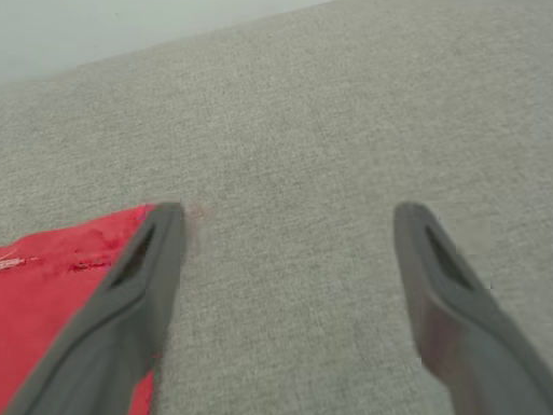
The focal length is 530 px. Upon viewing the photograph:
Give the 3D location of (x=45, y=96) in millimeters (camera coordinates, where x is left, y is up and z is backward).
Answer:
(162, 78, -367)

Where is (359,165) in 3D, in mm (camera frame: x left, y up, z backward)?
(-38, 20, -241)

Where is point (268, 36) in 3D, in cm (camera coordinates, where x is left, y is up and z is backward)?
(0.5, 12.0, -36.4)

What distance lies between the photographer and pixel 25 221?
25.6cm

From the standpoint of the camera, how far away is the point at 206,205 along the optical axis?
24.0 cm

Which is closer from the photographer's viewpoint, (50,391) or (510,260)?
(50,391)

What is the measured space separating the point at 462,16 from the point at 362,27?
0.208ft

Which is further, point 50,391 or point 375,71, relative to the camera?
point 375,71

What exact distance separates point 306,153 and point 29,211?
0.140 m

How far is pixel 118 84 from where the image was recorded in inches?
14.00

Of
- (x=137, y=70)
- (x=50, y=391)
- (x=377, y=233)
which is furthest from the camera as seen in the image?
(x=137, y=70)

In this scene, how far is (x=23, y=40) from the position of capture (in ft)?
1.830

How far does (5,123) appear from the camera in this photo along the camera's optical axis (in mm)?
344

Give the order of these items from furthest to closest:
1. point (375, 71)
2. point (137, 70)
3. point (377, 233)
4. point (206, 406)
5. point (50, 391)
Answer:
point (137, 70)
point (375, 71)
point (377, 233)
point (206, 406)
point (50, 391)

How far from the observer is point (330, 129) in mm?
264

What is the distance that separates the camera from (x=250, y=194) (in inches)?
9.44

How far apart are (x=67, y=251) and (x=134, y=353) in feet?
0.520

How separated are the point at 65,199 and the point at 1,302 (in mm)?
64

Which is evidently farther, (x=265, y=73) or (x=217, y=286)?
(x=265, y=73)

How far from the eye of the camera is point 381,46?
318 millimetres

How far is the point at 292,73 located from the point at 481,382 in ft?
0.871

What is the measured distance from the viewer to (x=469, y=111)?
0.255 metres

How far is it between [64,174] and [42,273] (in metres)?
0.076
